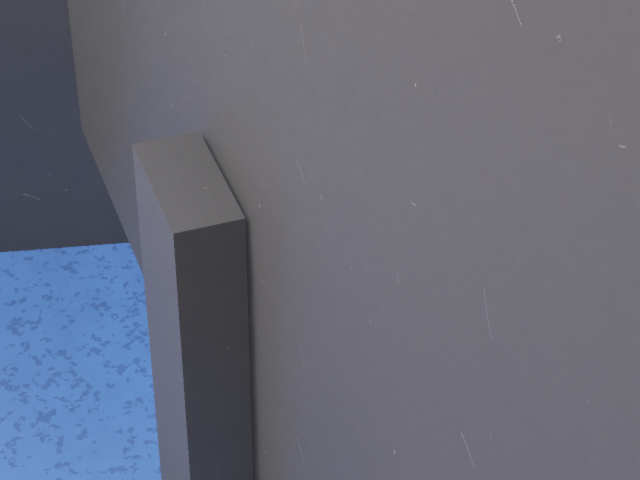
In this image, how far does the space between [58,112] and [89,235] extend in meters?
0.094

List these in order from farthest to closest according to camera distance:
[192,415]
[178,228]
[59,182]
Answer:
[59,182]
[192,415]
[178,228]

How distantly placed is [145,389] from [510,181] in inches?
22.37

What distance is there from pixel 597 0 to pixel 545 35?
0.82 inches

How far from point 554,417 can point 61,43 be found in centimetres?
60.0

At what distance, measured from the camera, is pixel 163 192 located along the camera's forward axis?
0.501 m

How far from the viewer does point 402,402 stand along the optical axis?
37.3 centimetres

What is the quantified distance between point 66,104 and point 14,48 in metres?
0.047

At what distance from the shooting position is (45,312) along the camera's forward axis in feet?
2.868

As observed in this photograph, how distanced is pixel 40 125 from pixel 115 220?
0.084 m

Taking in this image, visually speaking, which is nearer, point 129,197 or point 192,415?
point 192,415

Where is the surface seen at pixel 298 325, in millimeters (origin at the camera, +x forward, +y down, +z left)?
(458, 27, 7)

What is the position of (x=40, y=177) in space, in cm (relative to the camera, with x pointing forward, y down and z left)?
(88.7, -3.8, 17.0)

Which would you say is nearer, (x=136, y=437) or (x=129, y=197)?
(x=129, y=197)

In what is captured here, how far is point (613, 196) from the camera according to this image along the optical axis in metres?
0.241

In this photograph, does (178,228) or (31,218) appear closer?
(178,228)

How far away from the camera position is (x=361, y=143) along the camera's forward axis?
0.361 m

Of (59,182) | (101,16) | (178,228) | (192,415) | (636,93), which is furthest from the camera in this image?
(59,182)

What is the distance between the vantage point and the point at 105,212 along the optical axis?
35.83 inches

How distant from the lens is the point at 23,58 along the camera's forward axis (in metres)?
0.835

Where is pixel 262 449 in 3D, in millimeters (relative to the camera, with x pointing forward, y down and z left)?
(549, 79, 22)

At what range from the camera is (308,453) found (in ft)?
1.577

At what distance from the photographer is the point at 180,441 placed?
0.560 meters
